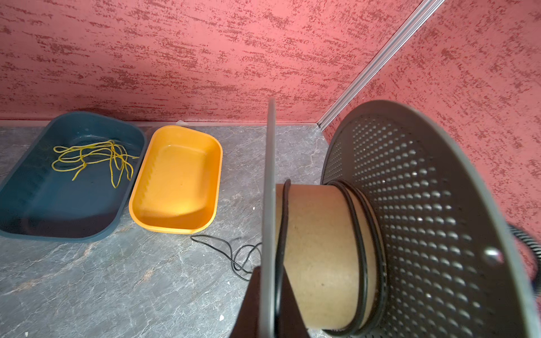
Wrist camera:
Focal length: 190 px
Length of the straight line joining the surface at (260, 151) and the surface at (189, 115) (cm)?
24.6 centimeters
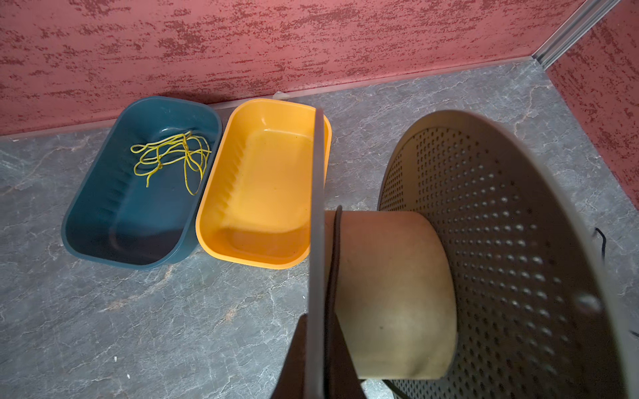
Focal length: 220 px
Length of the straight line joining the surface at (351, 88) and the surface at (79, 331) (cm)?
58.0 centimeters
